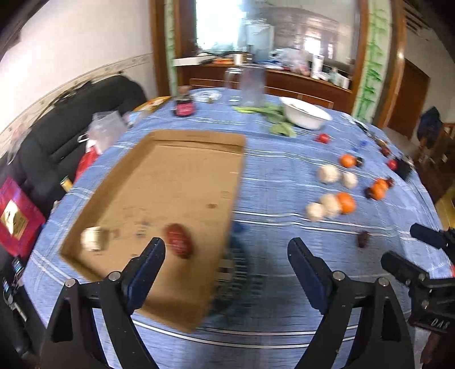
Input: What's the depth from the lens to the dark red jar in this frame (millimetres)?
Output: 441
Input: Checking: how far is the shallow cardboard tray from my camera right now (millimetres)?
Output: 319
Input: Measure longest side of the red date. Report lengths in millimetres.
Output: 44
